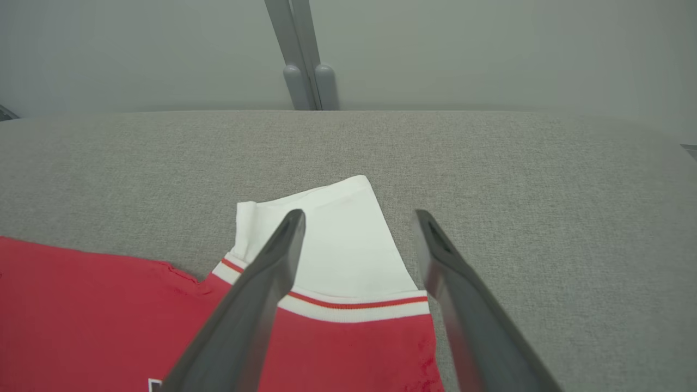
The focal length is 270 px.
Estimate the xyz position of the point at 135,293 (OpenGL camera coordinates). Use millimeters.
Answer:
(-169, -78, -208)

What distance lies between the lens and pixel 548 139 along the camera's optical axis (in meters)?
0.283

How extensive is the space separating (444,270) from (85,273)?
0.289m

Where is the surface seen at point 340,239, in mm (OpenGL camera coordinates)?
(-7, -38, -226)

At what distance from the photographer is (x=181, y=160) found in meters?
0.282

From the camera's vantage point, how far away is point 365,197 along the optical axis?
24.6 centimetres

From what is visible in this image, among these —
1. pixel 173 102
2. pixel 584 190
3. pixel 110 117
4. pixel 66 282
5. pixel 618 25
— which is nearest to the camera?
pixel 66 282

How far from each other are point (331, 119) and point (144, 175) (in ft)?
0.681

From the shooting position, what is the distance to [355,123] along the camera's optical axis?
12.10 inches

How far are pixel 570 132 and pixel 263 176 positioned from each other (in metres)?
0.333

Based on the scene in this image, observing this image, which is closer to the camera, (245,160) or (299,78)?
(245,160)

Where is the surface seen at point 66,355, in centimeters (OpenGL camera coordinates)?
(-21.0, -12.0, -18.7)

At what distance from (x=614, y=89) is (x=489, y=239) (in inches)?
21.40

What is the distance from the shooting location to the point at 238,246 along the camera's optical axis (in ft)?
0.706

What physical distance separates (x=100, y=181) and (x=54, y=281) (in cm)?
10.5

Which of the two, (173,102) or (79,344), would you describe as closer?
(79,344)

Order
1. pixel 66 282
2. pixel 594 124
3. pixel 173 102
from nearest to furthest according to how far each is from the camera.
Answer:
pixel 66 282 → pixel 594 124 → pixel 173 102

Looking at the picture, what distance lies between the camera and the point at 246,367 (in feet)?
0.191

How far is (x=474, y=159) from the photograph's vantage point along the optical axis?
0.268 metres

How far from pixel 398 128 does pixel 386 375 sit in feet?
0.757

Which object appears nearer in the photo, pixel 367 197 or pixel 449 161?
pixel 367 197

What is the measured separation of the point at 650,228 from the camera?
22.7 centimetres

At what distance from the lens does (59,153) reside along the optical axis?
299mm
